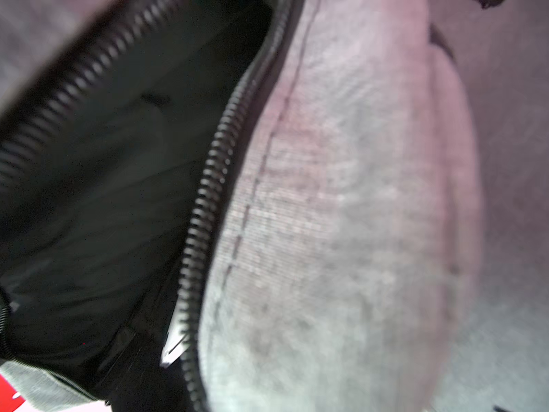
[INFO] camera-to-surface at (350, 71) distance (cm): 6.3
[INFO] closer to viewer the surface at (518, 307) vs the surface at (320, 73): surface at (320, 73)
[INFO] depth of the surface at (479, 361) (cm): 13.8
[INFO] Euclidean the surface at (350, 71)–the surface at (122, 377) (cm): 27.7
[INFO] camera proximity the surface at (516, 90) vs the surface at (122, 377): surface at (516, 90)
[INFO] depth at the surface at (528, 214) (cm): 13.6
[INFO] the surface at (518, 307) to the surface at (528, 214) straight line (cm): 4.6
